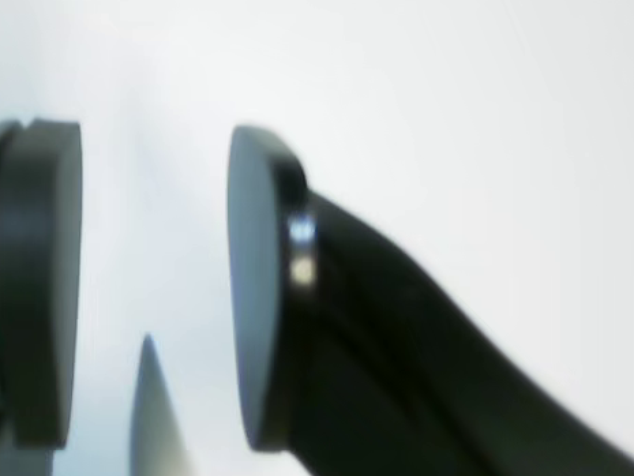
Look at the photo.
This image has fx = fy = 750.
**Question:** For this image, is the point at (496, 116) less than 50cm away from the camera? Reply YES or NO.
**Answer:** YES.

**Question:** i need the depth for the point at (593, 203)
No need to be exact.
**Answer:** Approximately 25cm.

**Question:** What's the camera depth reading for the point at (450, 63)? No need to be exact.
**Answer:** Approximately 24cm.

